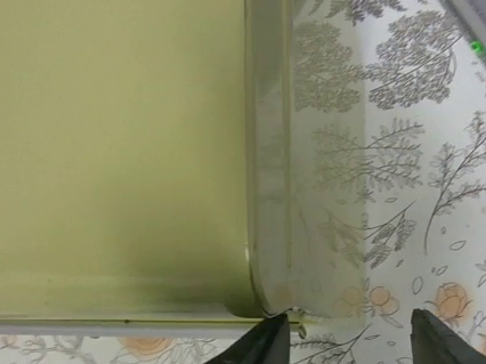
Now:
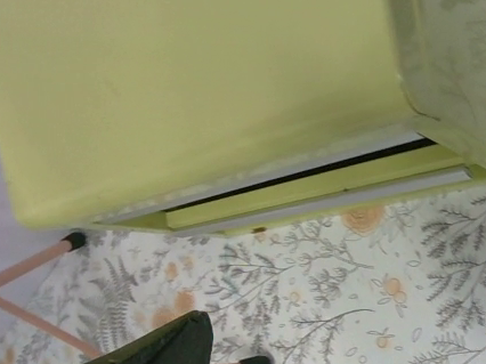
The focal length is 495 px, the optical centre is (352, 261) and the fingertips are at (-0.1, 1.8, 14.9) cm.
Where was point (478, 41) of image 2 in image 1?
[326, 156]
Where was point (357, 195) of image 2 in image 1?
[143, 331]
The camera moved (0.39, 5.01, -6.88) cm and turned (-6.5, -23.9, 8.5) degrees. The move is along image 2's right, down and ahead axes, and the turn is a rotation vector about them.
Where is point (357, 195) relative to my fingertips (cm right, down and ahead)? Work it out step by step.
Same point in image 1: (143, 331)
Lens distortion: small
With the camera's turn undone = (143, 331) rotated by (6.5, 23.9, -8.5) degrees = (369, 284)
Shift in y = 284 - 195 = 89 px
Pixels from centre = 284 - 261 = 23 px
Depth = (focal length * move down - pixels from centre * move ahead) / shift = (495 * 5.01 - 23 * (-6.88)) / 89 = (2479.95 - (-158.24)) / 89 = 2638.19 / 89 = 29.6 cm
Right of the camera = (x - centre x) * depth / focal length = (357 - 352) * 29.6 / 495 = 0.3 cm
Down from the camera = (y - centre y) * depth / focal length = (195 - 261) * 29.6 / 495 = -3.9 cm
Offset = (right, down, depth) - fingertips = (0.3, -3.9, 29.6) - (-0.1, 1.8, 14.9) = (0.4, -5.7, 14.7) cm
Between the fingers? no
